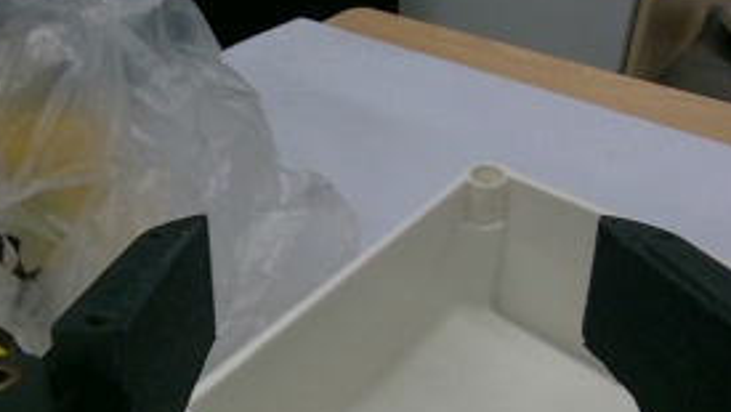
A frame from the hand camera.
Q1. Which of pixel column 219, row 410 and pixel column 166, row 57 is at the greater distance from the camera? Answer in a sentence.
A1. Between pixel column 219, row 410 and pixel column 166, row 57, the greater distance from the camera belongs to pixel column 166, row 57.

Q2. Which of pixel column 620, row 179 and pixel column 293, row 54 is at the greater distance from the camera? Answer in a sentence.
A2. Between pixel column 620, row 179 and pixel column 293, row 54, the greater distance from the camera belongs to pixel column 293, row 54.

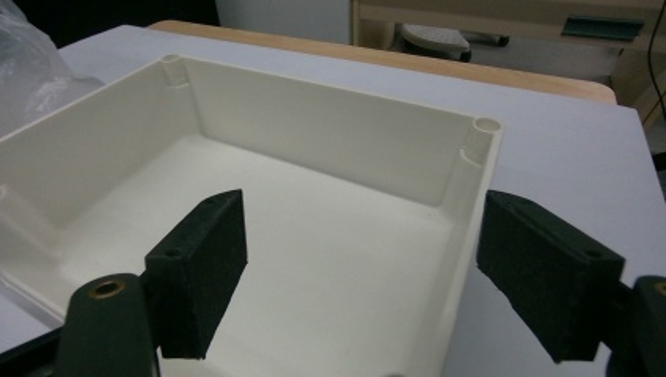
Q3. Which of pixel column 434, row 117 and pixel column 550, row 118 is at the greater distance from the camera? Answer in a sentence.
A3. Between pixel column 434, row 117 and pixel column 550, row 118, the greater distance from the camera belongs to pixel column 550, row 118.

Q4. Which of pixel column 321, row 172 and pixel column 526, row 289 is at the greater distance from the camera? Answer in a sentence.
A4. Between pixel column 321, row 172 and pixel column 526, row 289, the greater distance from the camera belongs to pixel column 321, row 172.

